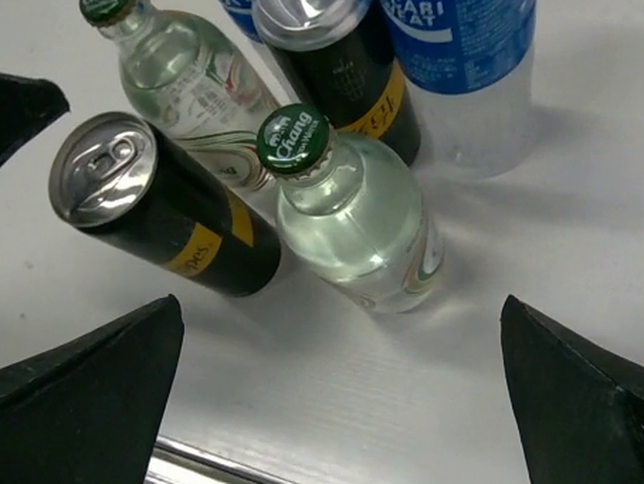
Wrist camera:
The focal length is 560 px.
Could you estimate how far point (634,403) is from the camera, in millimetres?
76 millimetres

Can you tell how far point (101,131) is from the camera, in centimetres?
25.6 centimetres

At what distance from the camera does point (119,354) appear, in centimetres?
11.6 centimetres

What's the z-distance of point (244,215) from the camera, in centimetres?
31.8 centimetres

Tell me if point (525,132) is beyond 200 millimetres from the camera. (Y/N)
Y

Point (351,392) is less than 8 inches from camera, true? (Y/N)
N

